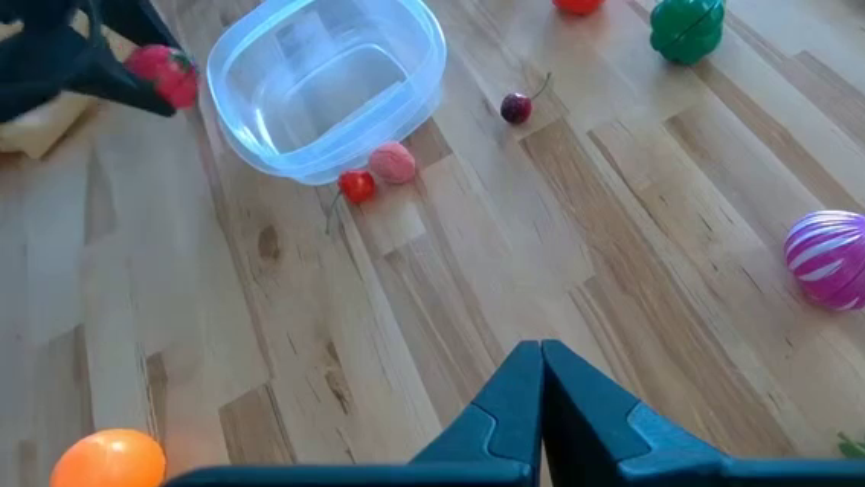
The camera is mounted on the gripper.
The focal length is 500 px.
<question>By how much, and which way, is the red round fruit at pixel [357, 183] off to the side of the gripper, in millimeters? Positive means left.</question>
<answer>111</answer>
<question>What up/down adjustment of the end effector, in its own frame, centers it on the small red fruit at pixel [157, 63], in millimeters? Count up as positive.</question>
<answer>75</answer>
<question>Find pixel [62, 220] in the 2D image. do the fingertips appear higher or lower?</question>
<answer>lower</answer>
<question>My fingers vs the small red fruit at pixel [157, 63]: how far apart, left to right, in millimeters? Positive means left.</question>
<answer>240</answer>
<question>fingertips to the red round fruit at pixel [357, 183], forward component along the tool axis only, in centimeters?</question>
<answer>27.0</answer>
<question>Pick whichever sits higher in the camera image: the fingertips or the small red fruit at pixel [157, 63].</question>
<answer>the small red fruit at pixel [157, 63]</answer>
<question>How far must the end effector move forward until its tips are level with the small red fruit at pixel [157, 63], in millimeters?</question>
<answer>268</answer>
